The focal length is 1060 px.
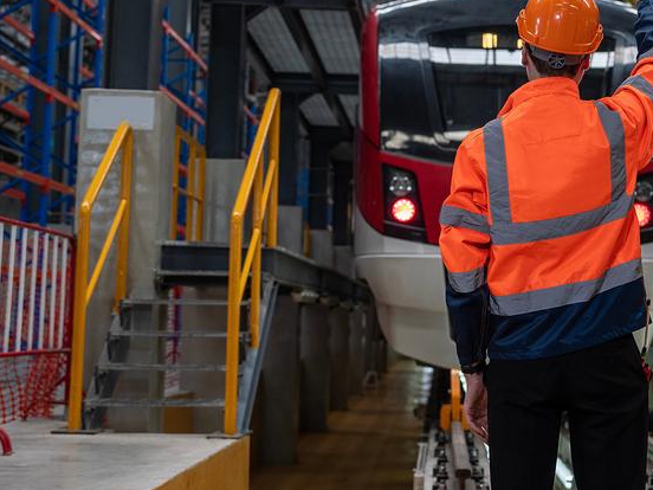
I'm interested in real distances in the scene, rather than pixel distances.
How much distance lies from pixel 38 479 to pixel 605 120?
2.75 metres

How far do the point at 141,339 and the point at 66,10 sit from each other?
10.0 meters

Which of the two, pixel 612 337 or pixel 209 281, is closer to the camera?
pixel 612 337

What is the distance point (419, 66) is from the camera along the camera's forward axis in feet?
22.3

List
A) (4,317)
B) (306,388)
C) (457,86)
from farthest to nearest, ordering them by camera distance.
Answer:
(306,388) > (457,86) > (4,317)

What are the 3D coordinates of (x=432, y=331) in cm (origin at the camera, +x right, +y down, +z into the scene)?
(63, 52, 632)

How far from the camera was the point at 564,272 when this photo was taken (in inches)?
85.4

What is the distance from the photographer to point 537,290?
2182mm

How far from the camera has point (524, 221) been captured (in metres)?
2.18

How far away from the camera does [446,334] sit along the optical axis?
6.32 metres

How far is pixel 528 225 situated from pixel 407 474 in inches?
402

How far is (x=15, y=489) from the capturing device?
385 centimetres

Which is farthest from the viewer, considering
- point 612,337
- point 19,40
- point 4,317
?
point 19,40

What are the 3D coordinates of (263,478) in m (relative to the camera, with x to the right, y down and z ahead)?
(-0.67, 2.50, 11.62)

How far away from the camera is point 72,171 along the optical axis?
17.3 meters

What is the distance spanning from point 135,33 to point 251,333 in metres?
2.48

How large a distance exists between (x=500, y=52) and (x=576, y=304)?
4.88m

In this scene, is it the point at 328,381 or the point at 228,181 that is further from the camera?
the point at 328,381

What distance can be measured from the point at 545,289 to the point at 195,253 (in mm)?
5199

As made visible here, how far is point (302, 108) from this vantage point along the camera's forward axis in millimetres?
16451

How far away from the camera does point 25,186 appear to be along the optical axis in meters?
15.2

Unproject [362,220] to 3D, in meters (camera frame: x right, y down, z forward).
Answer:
(0.23, -0.15, 6.65)

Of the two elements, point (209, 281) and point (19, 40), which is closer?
point (209, 281)
